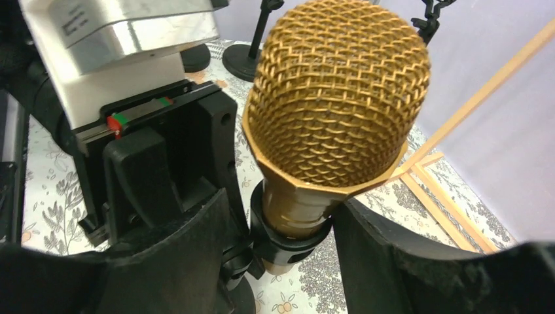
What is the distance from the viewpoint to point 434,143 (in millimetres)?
444

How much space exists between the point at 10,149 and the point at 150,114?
0.310m

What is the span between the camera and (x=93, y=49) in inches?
3.60

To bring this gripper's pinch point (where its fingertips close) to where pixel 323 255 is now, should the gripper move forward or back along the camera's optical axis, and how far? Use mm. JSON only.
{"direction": "forward", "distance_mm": 217}

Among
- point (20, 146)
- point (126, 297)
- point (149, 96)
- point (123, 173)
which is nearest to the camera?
point (126, 297)

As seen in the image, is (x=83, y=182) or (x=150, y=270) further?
(x=83, y=182)

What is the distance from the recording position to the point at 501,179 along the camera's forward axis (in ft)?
1.799

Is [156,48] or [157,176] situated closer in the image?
[156,48]

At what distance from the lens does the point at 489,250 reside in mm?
415

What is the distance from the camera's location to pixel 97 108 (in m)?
0.118

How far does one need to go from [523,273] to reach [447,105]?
69.1 cm

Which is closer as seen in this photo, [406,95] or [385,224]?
[406,95]

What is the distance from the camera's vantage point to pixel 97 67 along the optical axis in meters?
0.096

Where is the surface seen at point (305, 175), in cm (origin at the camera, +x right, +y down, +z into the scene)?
(0.7, 0.5, 8.4)

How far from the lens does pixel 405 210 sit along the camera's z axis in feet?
1.541

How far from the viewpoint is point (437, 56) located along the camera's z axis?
62.3 cm

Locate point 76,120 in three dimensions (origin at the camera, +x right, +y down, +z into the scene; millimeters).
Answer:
(-84, -16, 115)

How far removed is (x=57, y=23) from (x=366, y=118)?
107 millimetres

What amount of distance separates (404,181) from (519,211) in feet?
0.779

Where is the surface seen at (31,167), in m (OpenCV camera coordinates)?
(-0.278, 0.008, 0.312)

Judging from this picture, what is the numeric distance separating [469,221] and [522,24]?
360 mm

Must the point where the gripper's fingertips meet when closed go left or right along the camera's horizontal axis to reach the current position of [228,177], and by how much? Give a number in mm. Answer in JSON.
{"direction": "left", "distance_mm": 30}

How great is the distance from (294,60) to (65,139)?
0.487ft

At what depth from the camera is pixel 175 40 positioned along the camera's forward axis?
0.095 m

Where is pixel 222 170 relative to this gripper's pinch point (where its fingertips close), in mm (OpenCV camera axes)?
(-32, -12, 14)

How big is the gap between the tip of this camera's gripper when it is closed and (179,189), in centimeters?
7.2

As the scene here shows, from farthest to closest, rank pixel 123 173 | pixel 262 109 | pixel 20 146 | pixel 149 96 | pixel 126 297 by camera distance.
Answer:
pixel 20 146 > pixel 149 96 > pixel 123 173 > pixel 262 109 > pixel 126 297
